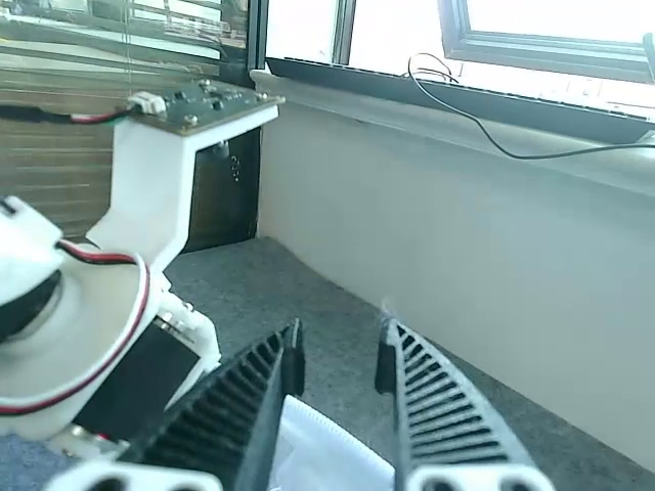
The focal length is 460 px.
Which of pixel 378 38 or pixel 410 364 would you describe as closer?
pixel 410 364

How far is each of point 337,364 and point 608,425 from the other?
0.27 m

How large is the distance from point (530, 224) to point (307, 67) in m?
0.31

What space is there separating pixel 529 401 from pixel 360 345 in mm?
191

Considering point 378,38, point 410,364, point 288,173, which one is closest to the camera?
point 410,364

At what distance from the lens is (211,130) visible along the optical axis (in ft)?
0.43

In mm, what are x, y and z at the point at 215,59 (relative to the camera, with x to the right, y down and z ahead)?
(-172, -257, 639)

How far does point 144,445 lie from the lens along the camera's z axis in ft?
0.26

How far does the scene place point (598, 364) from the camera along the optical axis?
43.1 cm

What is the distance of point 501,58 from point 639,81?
0.23m

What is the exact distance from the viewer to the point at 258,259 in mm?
720

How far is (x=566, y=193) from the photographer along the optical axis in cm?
40.5

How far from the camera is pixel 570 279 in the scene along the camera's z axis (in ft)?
1.40

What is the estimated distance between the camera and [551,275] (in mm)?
438

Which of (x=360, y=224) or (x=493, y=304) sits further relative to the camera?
(x=360, y=224)

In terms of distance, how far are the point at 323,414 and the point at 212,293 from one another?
252 millimetres

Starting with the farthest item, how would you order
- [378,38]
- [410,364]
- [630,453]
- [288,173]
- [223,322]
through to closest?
1. [378,38]
2. [288,173]
3. [223,322]
4. [630,453]
5. [410,364]

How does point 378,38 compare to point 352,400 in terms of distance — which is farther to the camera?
point 378,38

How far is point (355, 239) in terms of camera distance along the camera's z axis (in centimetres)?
61.8

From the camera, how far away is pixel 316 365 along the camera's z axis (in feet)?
1.65

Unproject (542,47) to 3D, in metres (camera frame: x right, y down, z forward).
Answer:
(0.346, -0.339, 0.791)

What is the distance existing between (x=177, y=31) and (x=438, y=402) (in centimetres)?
63.4

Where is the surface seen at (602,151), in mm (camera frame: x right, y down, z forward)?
(202, -73, 357)
